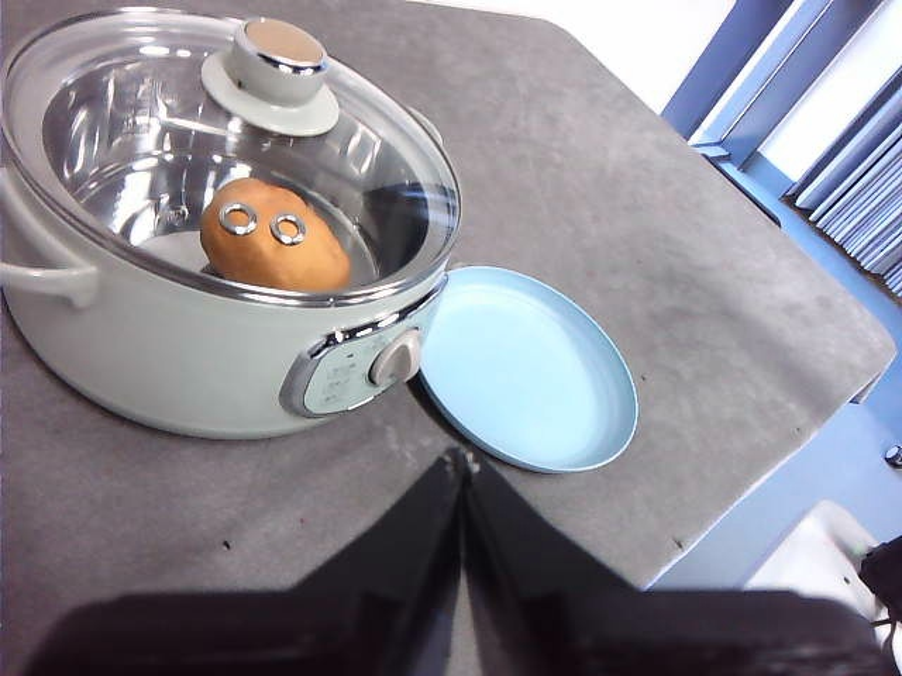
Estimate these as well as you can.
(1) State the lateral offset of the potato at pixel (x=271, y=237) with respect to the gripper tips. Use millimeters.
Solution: left 105 mm
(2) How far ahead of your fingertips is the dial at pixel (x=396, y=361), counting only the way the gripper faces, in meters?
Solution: 0.217 m
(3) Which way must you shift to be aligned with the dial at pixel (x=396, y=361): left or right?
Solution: left
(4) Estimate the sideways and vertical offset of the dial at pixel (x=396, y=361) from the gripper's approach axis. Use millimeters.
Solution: left 36 mm; down 66 mm
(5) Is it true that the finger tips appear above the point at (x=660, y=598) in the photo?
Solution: yes
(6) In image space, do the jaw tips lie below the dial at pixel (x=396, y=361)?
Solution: yes
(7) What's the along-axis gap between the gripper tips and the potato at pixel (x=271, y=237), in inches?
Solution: 9.4 in
